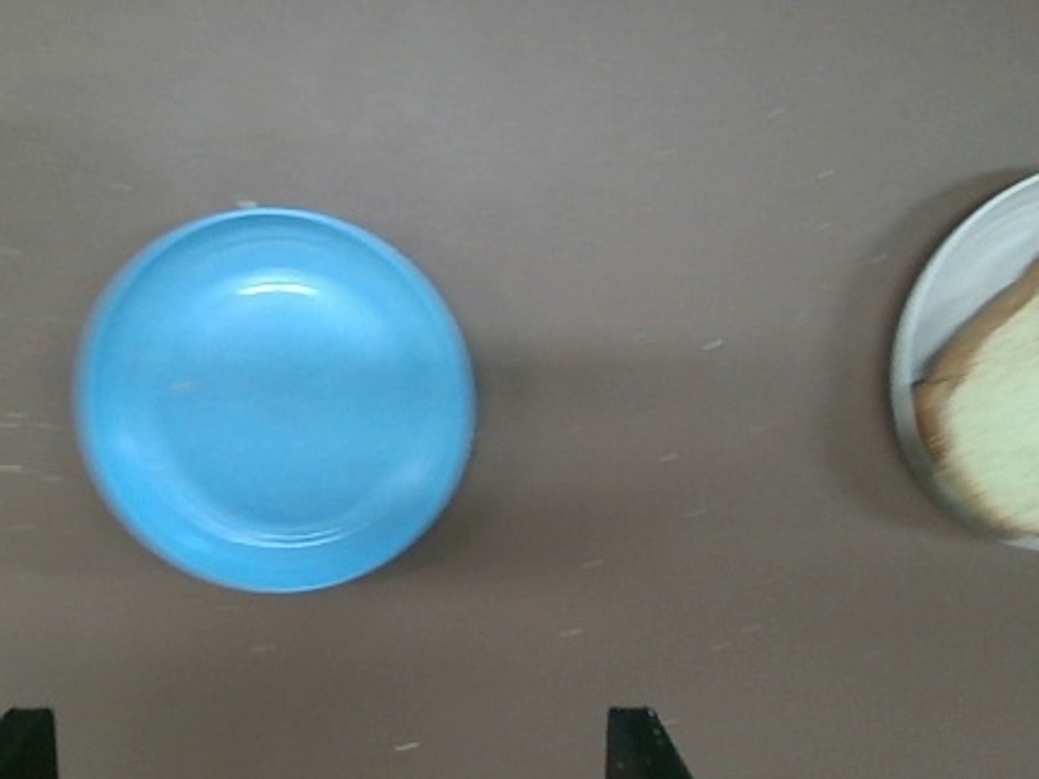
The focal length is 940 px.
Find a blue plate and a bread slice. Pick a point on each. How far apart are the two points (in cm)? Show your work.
Blue plate: pixel (276, 401), depth ≈ 49.5 cm
Bread slice: pixel (1037, 406), depth ≈ 45.7 cm
Offset across the image ≈ 38.0 cm
Depth offset = 49.5 - 45.7 = 3.8 cm
Straight-line distance = sqrt(offset across the image^2 + depth offset^2) = sqrt(38.0^2 + 3.8^2) = 38.2 cm
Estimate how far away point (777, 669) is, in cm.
51.8
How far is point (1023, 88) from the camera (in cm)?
46.5
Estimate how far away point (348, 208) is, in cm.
48.4
